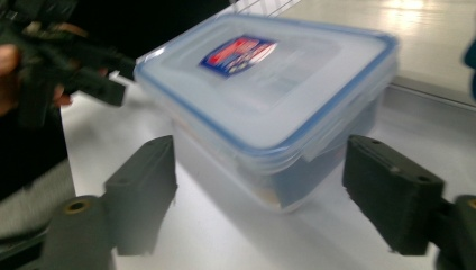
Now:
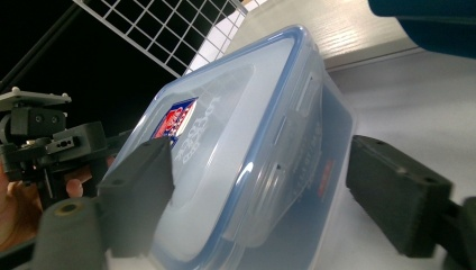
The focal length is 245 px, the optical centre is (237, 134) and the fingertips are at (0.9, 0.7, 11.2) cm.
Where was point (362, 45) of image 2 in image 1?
[421, 78]
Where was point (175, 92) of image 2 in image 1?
[247, 25]
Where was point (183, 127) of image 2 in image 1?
[261, 58]
